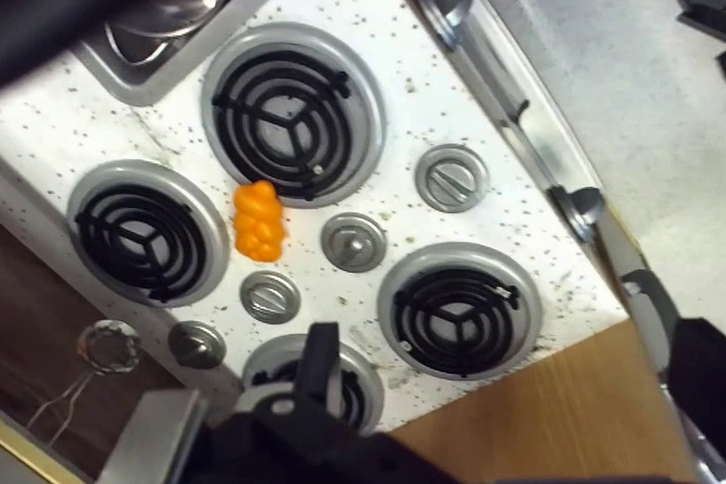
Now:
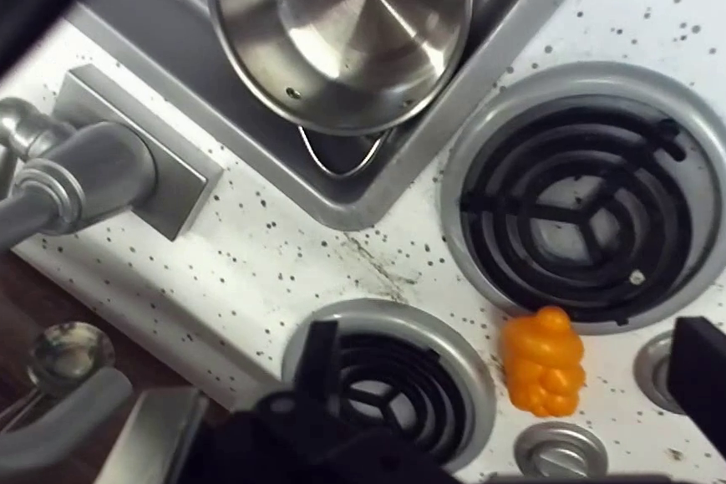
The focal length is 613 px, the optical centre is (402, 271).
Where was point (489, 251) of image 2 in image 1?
[230, 138]
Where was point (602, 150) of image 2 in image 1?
[304, 83]
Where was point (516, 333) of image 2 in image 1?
[241, 195]
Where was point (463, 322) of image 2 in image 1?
[211, 188]
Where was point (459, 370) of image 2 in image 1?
[204, 223]
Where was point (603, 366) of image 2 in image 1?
[302, 233]
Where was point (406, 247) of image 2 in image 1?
[175, 126]
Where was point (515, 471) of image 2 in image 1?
[239, 305]
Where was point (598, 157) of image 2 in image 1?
[302, 87]
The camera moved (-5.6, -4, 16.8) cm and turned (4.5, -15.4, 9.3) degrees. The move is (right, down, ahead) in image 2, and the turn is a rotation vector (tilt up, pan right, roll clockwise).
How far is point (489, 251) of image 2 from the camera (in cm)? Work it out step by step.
In image 1: (230, 138)
Lens distortion: small
Without the rotation = (230, 138) rotated by (-4.5, 15.4, -9.3) degrees = (385, 207)
Parallax in x = 385 - 489 = -104 px
Pixels from centre = 385 - 402 = -17 px
Depth = (focal length · move right - pixels from centre · move ahead) / parallax = (613 · (-5.6) - (-17) · 16.8) / (-104) = (-3432.8 - (-285.6)) / (-104) = -3147.2 / (-104) = 30.3 cm
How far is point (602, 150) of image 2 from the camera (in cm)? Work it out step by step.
In image 1: (304, 83)
Lens distortion: small
Without the rotation = (304, 83) rotated by (-4.5, 15.4, -9.3) degrees = (445, 141)
Parallax in x = 445 - 602 = -157 px
Pixels from centre = 445 - 402 = 43 px
Depth = (focal length · move right - pixels from centre · move ahead) / parallax = (613 · (-5.6) - 43 · 16.8) / (-157) = (-3432.8 - 722.4) / (-157) = -4155.2 / (-157) = 26.5 cm
